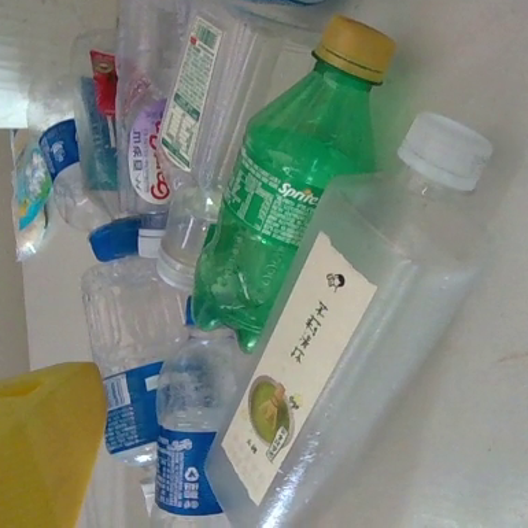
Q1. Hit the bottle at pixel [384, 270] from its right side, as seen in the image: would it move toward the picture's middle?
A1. yes

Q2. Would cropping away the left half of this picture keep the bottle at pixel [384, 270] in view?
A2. yes

